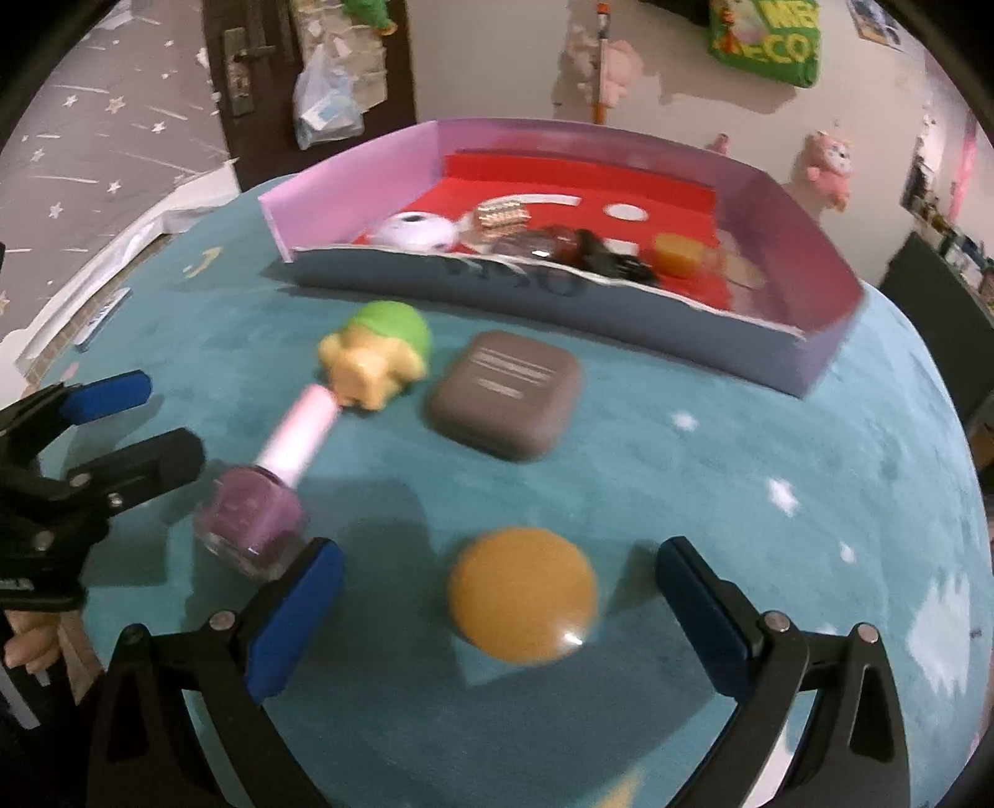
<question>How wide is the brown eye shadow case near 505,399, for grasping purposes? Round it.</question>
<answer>To grasp the brown eye shadow case near 505,399, the gripper must open about 5 centimeters.</answer>
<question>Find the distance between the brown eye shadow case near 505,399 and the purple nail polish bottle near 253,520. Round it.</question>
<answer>Going straight from the brown eye shadow case near 505,399 to the purple nail polish bottle near 253,520 covers 9 centimeters.</answer>
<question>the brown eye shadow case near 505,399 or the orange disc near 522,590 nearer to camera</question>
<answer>Weighing the brown eye shadow case near 505,399 against the orange disc near 522,590 for camera distance, the nearer is the orange disc.</answer>
